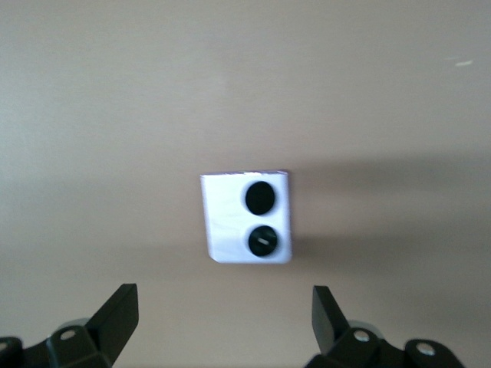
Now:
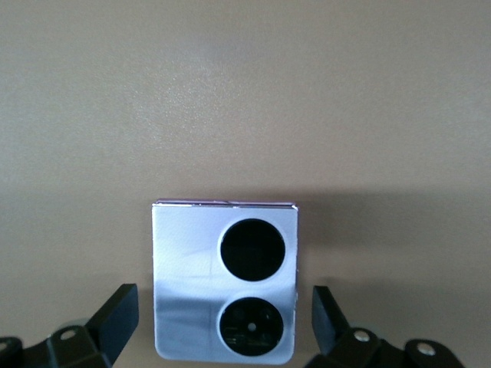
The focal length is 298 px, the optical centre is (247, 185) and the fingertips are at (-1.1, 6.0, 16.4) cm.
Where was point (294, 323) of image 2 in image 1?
[289, 238]
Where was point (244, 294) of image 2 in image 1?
[258, 223]
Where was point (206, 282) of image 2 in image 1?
[236, 218]
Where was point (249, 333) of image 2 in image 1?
[264, 245]
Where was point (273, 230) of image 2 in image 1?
[272, 187]
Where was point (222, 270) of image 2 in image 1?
[244, 211]
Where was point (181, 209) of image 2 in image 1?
[217, 178]
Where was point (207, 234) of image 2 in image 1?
[234, 191]
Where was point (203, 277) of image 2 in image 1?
[234, 215]
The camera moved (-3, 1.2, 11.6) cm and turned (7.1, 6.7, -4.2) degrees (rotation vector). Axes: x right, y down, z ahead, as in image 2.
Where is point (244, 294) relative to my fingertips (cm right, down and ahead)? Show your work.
Same point in image 1: (258, 223)
Lens distortion: small
With the camera's turn undone = (258, 223) rotated by (-7.1, -6.7, 4.2) degrees = (219, 261)
Disparity in y = 261 − 294 = -33 px
Pixels from centre = 261 − 185 = 76 px
Depth = (focal length × move down − pixels from centre × move ahead) ÷ disparity = (298 × 1.2 − 76 × 11.6) ÷ (-33) = (357.6 − 881.6) ÷ (-33) = -524 ÷ (-33) = 15.9 cm
Right of the camera = (x − centre x) × depth ÷ focal length = (244 − 247) × 15.9 ÷ 298 = -0.2 cm
Down from the camera = (y − centre y) × depth ÷ focal length = (294 − 185) × 15.9 ÷ 298 = 5.8 cm
Offset = (right, down, depth) − fingertips = (-0.2, 5.8, 15.9) − (-1.1, 6.0, 16.4) = (0.9, -0.2, -0.5) cm
Between the fingers? yes
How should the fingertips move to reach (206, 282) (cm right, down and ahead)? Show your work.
Same point in image 1: (236, 218)
Lens distortion: small
With the camera's turn undone = (236, 218) rotated by (-7.1, -6.7, 4.2) degrees = (196, 254)
Disparity in y = 254 − 282 = -28 px
Pixels from centre = 254 − 185 = 69 px
Depth = (focal length × move down − pixels from centre × move ahead) ÷ disparity = (298 × 1.2 − 69 × 11.6) ÷ (-28) = (357.6 − 800.4) ÷ (-28) = -442.8 ÷ (-28) = 15.8 cm
Right of the camera = (x − centre x) × depth ÷ focal length = (206 − 247) × 15.8 ÷ 298 = -2.2 cm
Down from the camera = (y − centre y) × depth ÷ focal length = (282 − 185) × 15.8 ÷ 298 = 5.1 cm
Offset = (right, down, depth) − fingertips = (-2.2, 5.1, 15.8) − (-1.1, 6.0, 16.4) = (-1.1, -0.9, -0.6) cm
Between the fingers? yes
